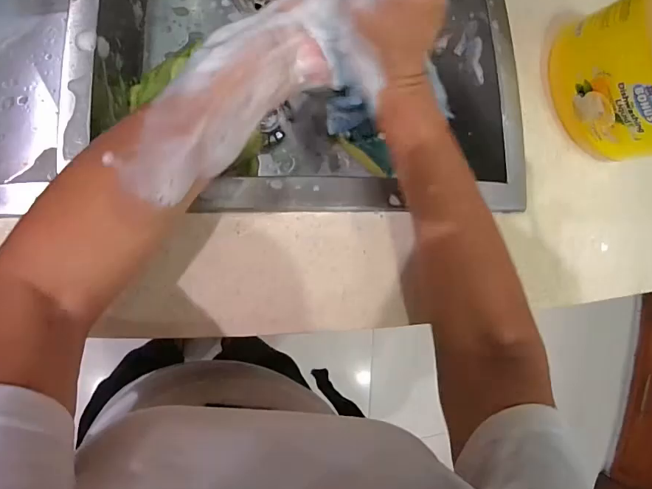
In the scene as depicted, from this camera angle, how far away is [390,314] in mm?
376

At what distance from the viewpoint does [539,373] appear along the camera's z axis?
0.29 metres

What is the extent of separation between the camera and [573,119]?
39.5 centimetres

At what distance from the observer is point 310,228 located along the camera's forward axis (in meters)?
0.35

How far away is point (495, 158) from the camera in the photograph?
0.41m

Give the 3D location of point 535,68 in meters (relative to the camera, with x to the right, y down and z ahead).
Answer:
(0.220, -0.176, 0.406)

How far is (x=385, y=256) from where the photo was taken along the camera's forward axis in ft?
1.23

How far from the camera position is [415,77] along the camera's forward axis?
0.30m

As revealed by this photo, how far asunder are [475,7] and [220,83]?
30.6 centimetres

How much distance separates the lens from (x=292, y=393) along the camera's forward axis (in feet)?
1.28

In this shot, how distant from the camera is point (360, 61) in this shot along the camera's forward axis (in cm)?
29.7

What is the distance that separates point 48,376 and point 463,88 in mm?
449

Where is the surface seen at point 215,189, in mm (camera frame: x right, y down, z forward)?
(-82, -41, 330)

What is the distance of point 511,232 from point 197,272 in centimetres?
29.0

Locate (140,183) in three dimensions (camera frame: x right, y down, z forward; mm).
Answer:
(-97, -32, 225)

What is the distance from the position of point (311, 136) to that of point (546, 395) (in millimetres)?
394
